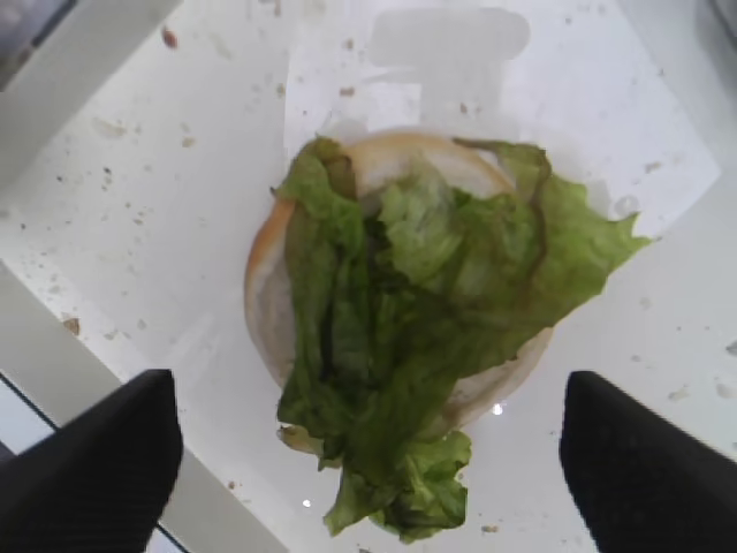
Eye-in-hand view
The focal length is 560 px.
**Let me check the distance from the lettuce @ <425, 334> to the surface at <408, 233>.
(A) 42 mm
(B) 26 mm**
B

**Give the depth of the surface at <290, 101> relative to the camera.
(A) 75 mm
(B) 158 mm
(C) 35 mm**
B

**I'd like to know how much farther the surface at <408, 233> is than the surface at <168, 440> from where the camera is.
(A) 12 mm
(B) 26 mm**
B

**please estimate depth for the lettuce @ <425, 334>
(A) 141 mm
(B) 208 mm**
A

